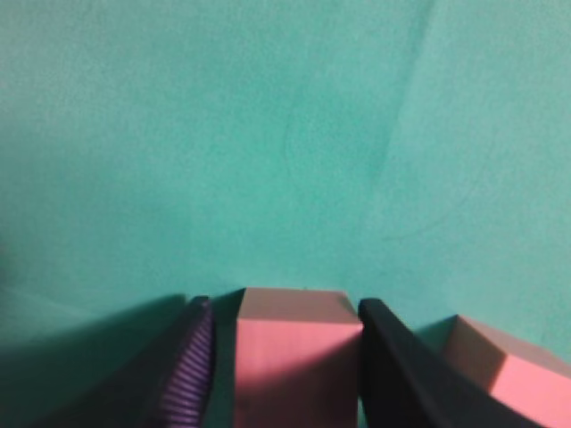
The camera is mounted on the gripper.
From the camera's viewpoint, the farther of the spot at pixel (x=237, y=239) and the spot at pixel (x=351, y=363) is the spot at pixel (x=237, y=239).
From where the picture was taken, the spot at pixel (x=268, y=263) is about 13 cm away.
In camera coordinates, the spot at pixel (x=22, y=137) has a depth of 13 cm.
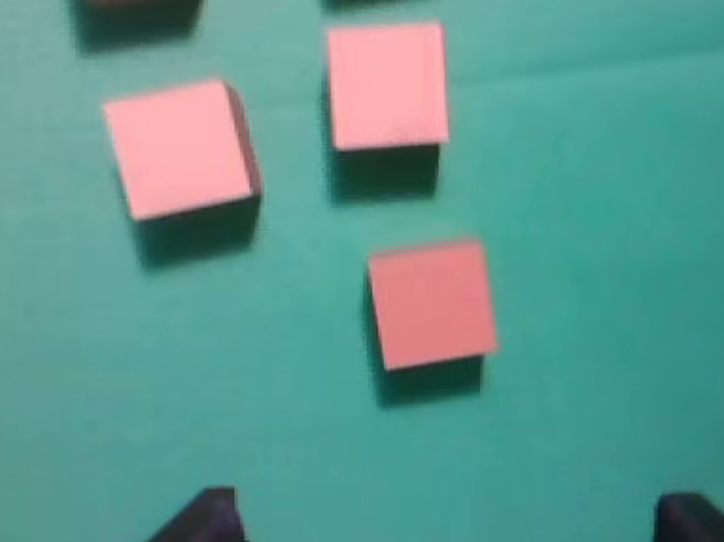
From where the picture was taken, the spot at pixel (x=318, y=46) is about 27 cm away.
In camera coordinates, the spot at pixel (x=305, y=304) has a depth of 27 cm.
